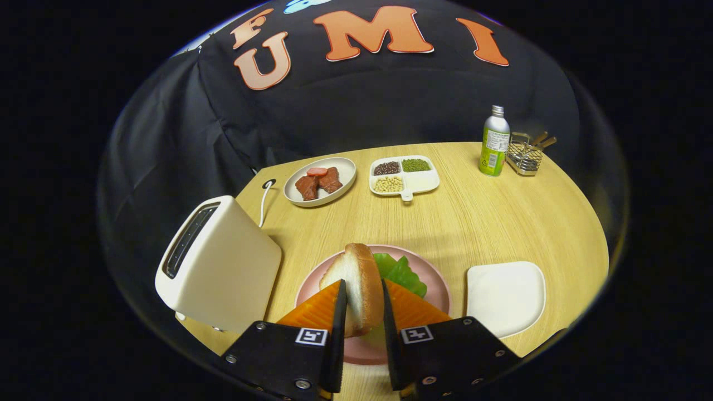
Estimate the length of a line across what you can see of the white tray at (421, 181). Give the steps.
Physical size ≈ 16.4 cm
Opposite edges: (368, 182), (438, 175)
Size in pixels = √((438 − 368)² + (182 − 175)²) = 70 px
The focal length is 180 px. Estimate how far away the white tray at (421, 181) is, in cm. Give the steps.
Depth = focal length × physical size / size in pixels = 180 × 16.4 / 70 = 42.2 cm
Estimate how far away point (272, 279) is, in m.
0.248
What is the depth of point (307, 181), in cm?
45.7
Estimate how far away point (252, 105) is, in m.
0.605
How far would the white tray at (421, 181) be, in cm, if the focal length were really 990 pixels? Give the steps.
Depth = focal length × physical size / size in pixels = 990 × 16.4 / 70 = 231.9 cm
